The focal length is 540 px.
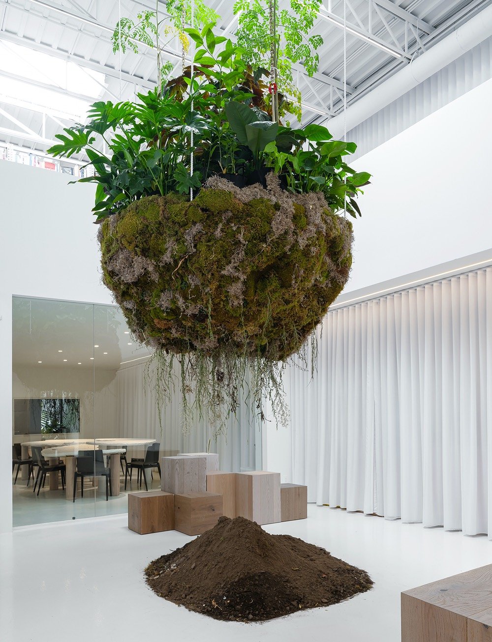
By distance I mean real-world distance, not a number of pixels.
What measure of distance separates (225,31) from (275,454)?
18.8 ft

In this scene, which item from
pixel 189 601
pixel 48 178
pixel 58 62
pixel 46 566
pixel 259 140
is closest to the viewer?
pixel 259 140

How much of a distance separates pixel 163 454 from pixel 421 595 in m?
5.28

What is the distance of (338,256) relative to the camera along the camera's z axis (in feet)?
7.27

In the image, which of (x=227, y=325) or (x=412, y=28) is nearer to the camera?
(x=227, y=325)

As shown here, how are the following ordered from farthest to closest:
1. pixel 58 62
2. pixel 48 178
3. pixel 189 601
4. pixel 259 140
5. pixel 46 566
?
pixel 58 62, pixel 48 178, pixel 46 566, pixel 189 601, pixel 259 140

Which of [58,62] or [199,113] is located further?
[58,62]

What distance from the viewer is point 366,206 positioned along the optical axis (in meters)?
6.26

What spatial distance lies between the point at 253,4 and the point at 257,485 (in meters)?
4.80

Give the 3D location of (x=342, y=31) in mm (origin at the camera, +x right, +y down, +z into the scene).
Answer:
(1314, -3943, 7328)

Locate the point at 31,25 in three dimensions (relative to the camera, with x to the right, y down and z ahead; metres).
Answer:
(-2.99, -4.12, 7.50)

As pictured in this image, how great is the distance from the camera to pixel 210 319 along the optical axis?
198 cm

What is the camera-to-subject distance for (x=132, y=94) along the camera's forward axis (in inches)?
365

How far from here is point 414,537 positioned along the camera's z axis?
17.6 feet

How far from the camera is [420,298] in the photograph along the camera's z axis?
6.11 meters

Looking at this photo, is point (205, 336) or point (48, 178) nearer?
point (205, 336)

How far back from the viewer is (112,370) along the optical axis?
6676 mm

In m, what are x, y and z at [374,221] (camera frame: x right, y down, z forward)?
(1.45, -1.12, 6.09)

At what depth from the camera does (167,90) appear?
2.31 m

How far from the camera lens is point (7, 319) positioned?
237 inches

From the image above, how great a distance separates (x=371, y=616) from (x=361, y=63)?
7.38 m

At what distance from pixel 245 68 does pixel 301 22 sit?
90 centimetres

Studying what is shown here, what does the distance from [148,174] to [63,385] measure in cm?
476
